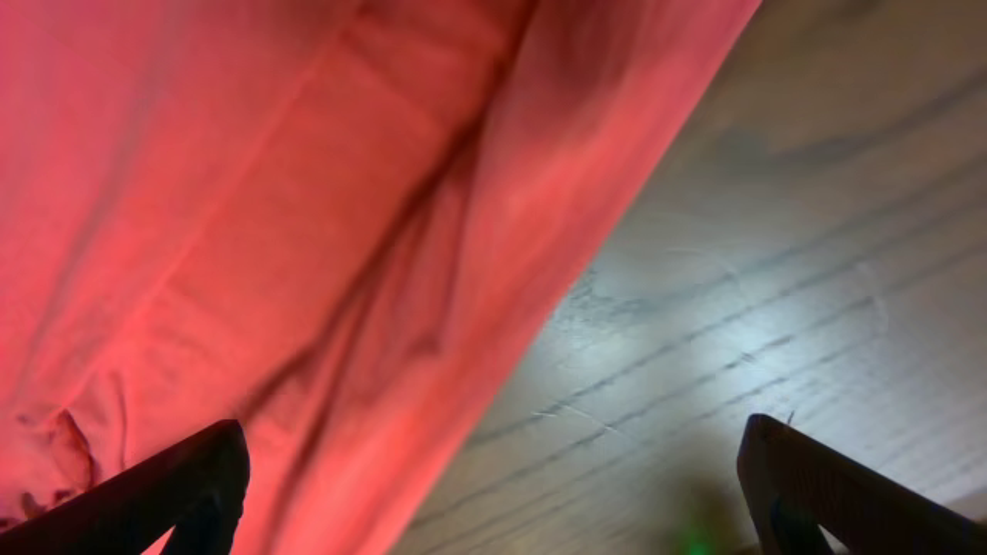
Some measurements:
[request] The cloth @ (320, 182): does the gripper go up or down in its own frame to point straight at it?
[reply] Up
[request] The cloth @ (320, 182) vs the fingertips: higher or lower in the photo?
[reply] Higher
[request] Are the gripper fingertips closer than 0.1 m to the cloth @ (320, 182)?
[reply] No
